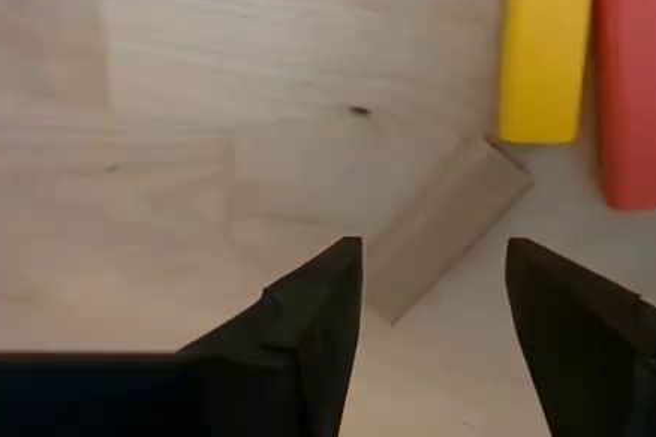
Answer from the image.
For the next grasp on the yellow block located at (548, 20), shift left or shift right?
With the gripper as reference, the yellow block located at (548, 20) sits to the right.

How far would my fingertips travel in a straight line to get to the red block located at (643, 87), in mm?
The gap from the gripper tips to the red block located at (643, 87) is around 88 mm.

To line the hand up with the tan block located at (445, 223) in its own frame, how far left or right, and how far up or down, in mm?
To line the gripper up with the tan block located at (445, 223) in its own frame, it should move 9 mm right and 26 mm down.

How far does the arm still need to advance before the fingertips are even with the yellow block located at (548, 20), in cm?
The fingertips would come level with the yellow block located at (548, 20) after a forward move of 5.1 cm.

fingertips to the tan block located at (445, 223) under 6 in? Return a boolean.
true

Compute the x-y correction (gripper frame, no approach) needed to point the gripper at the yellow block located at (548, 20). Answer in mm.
To line the gripper up with the yellow block located at (548, 20) in its own frame, it should move 35 mm right and 47 mm up.

